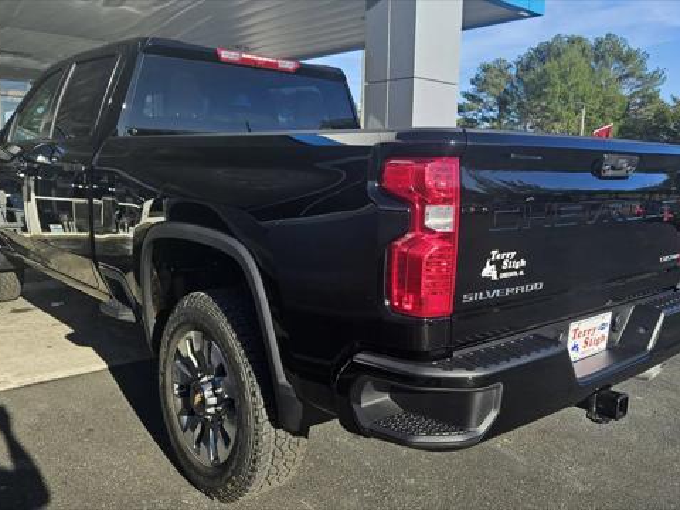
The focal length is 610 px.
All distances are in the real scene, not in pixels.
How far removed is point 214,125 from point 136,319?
129 cm

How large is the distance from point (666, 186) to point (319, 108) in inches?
94.2

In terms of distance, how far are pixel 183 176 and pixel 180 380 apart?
0.93 meters

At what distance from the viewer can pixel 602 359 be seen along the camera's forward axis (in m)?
2.47

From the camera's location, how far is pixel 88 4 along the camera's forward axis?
12.3 metres

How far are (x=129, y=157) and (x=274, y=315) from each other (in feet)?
4.44

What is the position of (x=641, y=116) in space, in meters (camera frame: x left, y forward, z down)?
(-34.29, 67.80, -15.73)

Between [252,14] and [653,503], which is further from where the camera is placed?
[252,14]

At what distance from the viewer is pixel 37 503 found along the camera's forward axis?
260cm

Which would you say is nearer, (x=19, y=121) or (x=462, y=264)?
(x=462, y=264)

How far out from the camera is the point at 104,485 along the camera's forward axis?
2.75m

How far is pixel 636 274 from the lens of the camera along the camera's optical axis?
106 inches

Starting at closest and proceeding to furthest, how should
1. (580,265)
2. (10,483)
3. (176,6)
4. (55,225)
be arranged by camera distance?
(580,265), (10,483), (55,225), (176,6)

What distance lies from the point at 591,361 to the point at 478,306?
2.56 ft

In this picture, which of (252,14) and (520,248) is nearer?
(520,248)

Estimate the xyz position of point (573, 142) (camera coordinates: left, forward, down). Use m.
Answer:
(-0.86, 2.21, -0.42)

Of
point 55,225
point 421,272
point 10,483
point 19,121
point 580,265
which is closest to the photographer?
point 421,272

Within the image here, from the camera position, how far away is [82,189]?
346 cm

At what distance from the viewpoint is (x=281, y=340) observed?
7.28ft

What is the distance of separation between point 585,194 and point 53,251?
3.27m

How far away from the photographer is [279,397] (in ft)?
7.36

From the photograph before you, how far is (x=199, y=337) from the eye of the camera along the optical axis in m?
2.67

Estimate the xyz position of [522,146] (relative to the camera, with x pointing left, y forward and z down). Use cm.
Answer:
(-61, 201, -36)
